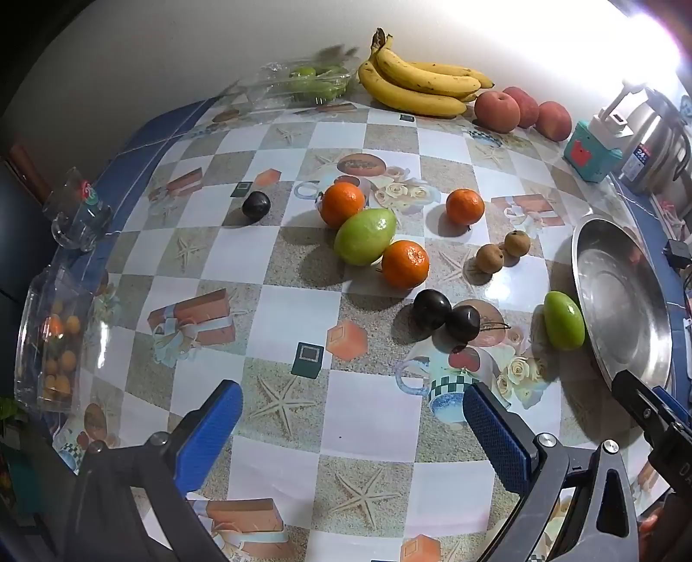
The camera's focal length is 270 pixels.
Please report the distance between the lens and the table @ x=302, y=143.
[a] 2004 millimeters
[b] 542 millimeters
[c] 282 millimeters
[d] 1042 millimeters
[c]
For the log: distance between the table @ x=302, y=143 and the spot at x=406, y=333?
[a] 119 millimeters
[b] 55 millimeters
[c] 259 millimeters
[c]
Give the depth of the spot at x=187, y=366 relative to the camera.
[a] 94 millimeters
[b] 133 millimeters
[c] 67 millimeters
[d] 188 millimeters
[d]
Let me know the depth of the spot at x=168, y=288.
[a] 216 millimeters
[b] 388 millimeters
[a]
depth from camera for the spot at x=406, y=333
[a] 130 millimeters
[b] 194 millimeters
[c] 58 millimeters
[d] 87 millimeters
[b]
